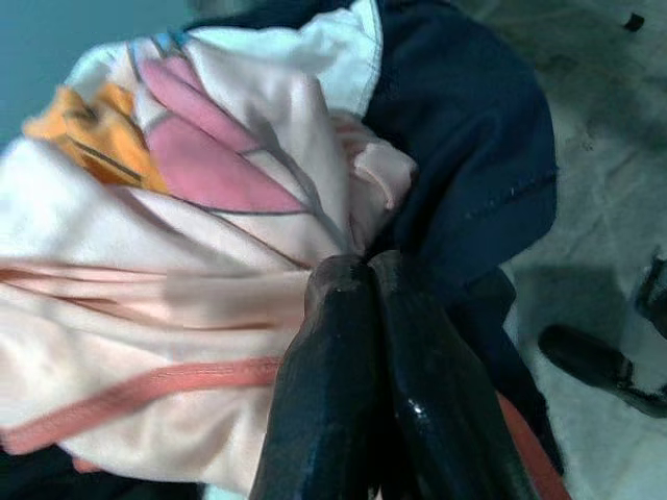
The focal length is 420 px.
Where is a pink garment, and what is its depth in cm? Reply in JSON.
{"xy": [151, 306], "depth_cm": 11.5}
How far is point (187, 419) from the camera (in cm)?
12.2
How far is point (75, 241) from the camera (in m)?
0.118
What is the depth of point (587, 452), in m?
0.597
